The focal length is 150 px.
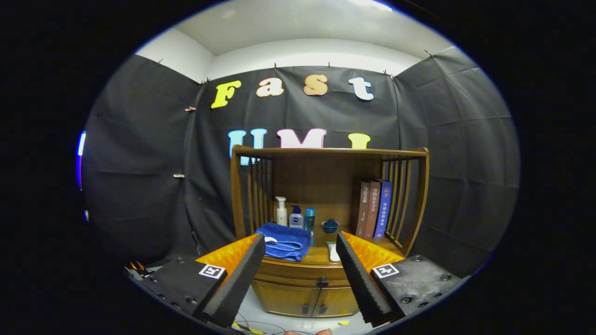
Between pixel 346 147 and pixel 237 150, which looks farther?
pixel 346 147

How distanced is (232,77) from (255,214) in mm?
1514

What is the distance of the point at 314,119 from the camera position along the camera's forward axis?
3.467 ft

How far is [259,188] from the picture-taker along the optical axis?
0.571m

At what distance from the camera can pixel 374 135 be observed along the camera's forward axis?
1018mm

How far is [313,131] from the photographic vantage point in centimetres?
105.6

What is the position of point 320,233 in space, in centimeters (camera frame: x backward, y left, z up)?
(-61.0, -8.1, -29.6)

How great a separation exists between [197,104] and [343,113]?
1.381m

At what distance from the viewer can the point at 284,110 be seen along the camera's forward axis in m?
1.076

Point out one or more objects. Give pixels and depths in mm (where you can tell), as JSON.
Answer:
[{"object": "small blue lidded pot", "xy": [330, 226], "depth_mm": 599}, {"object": "small dark knob", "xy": [321, 281], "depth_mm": 346}, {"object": "folded blue towel", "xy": [285, 242], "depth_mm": 431}, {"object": "drawer", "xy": [302, 273], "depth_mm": 369}, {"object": "dark-capped lotion bottle", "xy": [296, 217], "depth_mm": 619}, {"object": "small white tube", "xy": [333, 251]}]

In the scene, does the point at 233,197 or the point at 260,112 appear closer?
the point at 233,197

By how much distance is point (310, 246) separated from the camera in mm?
497

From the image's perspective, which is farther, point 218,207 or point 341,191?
point 218,207

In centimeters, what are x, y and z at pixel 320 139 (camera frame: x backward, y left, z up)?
(-105.2, -13.0, 27.5)

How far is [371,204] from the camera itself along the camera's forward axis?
517mm

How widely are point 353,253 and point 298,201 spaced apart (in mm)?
635

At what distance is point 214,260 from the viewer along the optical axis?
7.7 centimetres

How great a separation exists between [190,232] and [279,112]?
1418 mm
